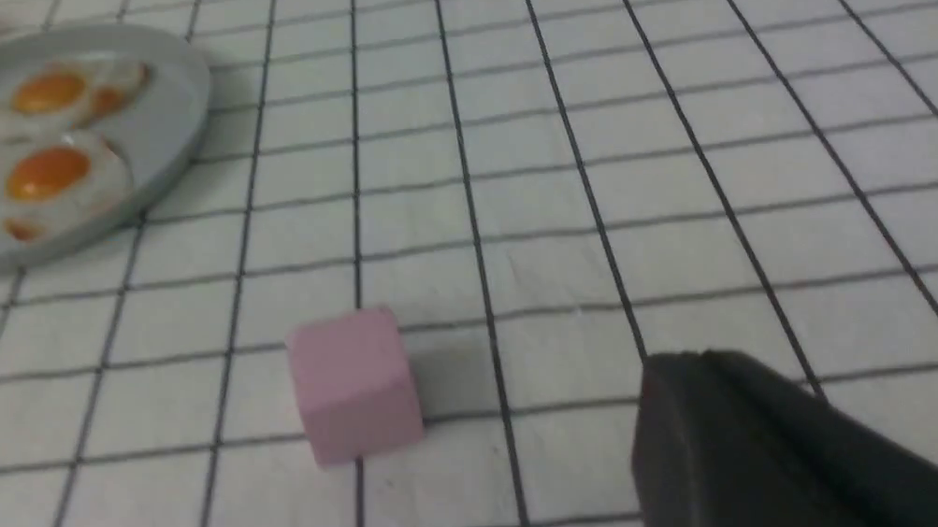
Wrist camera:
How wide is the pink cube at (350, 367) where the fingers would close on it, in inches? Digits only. 1.3
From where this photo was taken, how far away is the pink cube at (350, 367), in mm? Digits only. 251
